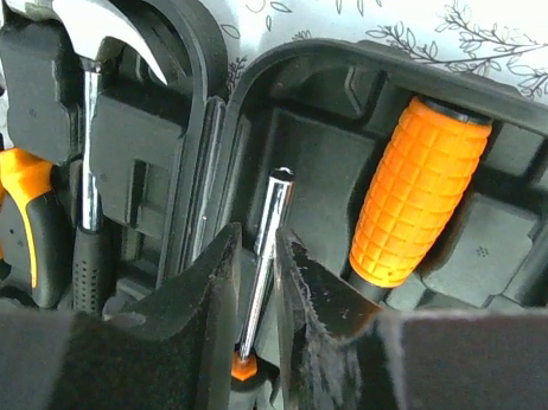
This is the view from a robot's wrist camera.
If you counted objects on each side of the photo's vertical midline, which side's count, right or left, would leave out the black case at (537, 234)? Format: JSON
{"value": "left"}

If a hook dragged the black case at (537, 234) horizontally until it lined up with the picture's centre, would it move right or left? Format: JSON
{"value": "left"}

